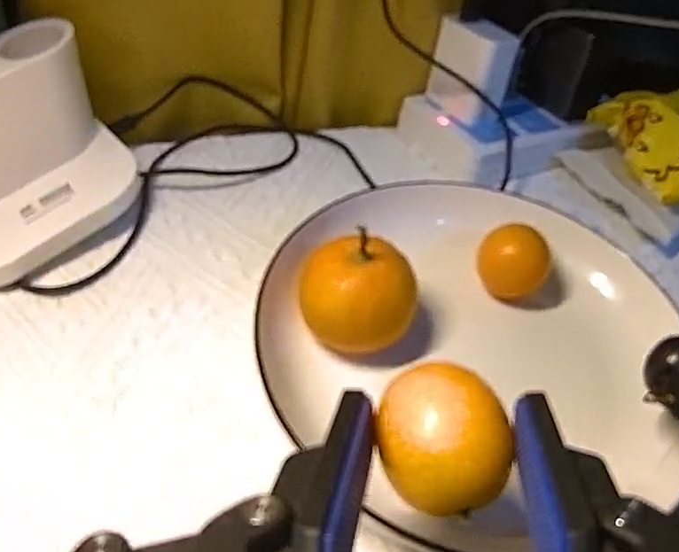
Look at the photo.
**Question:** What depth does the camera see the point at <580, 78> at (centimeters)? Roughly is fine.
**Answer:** 31 centimeters

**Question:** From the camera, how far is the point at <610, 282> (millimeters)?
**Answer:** 228 millimeters

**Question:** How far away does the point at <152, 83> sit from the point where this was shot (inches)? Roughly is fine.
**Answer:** 11 inches

